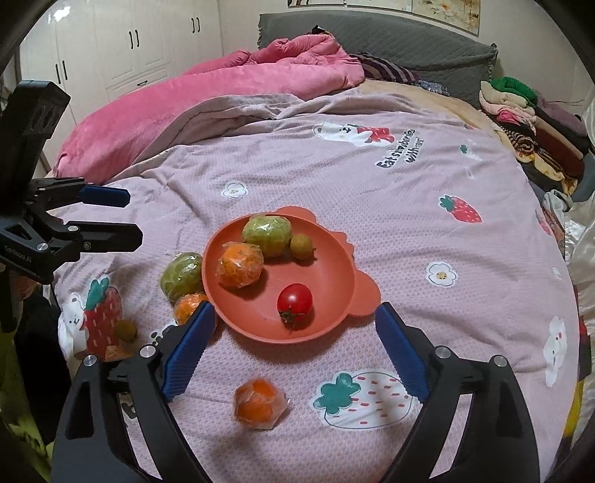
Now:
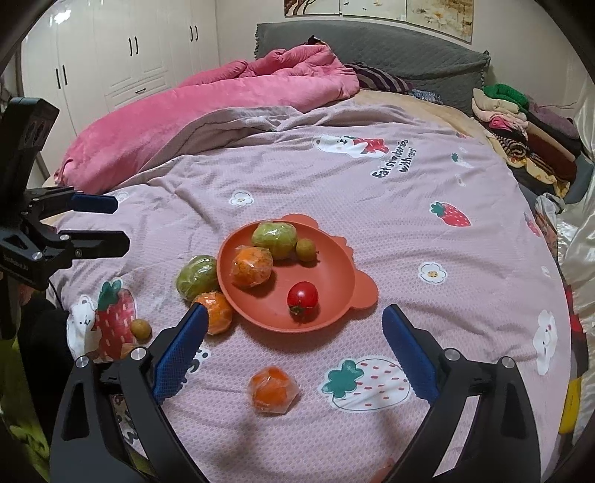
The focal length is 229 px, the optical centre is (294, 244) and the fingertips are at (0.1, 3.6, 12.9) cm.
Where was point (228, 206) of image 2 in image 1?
[220, 198]
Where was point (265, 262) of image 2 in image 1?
[254, 261]
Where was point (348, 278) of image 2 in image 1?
[347, 280]
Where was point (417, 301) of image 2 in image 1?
[425, 308]
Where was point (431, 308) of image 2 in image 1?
[440, 315]
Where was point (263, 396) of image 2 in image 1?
[246, 412]
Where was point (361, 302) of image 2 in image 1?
[361, 308]
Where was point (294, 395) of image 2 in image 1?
[282, 410]
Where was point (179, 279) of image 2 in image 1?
[163, 278]
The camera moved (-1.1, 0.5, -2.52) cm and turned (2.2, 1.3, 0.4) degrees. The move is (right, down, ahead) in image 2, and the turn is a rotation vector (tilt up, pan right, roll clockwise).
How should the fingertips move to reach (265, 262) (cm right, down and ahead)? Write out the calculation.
Same point in image 1: (254, 261)
Lens distortion: small
With the camera's turn undone = (254, 261) rotated by (-2.2, -1.3, -0.4) degrees = (249, 270)
Parallax in x = 249 - 265 = -16 px
Pixels from centre = 249 - 294 = -45 px
Depth = (focal length · move right - pixels from centre · move ahead) / parallax = (229 · (-1.1) - (-45) · (-2.52)) / (-16) = (-251.9 - 113.4) / (-16) = -365.3 / (-16) = 22.8 cm
Right of the camera = (x - centre x) · depth / focal length = (265 - 294) · 22.8 / 229 = -2.9 cm
Down from the camera = (y - centre y) · depth / focal length = (262 - 244) · 22.8 / 229 = 1.8 cm
Offset = (right, down, depth) - fingertips = (-2.9, 1.8, 22.8) - (0.1, 3.6, 12.9) = (-3.0, -1.8, 9.9) cm
Is that point where the fingertips would close? no
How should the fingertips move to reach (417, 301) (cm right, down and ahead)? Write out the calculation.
Same point in image 1: (425, 308)
Lens distortion: noticeable, but triangulation still works here
With the camera's turn undone = (425, 308) rotated by (-2.2, -1.3, -0.4) degrees = (420, 316)
Parallax in y = 316 - 301 = 15 px
Pixels from centre = 316 - 244 = 72 px
Depth = (focal length · move down - pixels from centre · move ahead) / parallax = (229 · 0.5 - 72 · (-2.52)) / 15 = (114.5 - (-181.44)) / 15 = 295.94 / 15 = 19.7 cm
Right of the camera ≈ 12.1 cm
Down from the camera ≈ 5.6 cm
Offset = (right, down, depth) - fingertips = (12.1, 5.6, 19.7) - (0.1, 3.6, 12.9) = (12.0, 2.0, 6.8) cm
Is that point where the fingertips would close? no
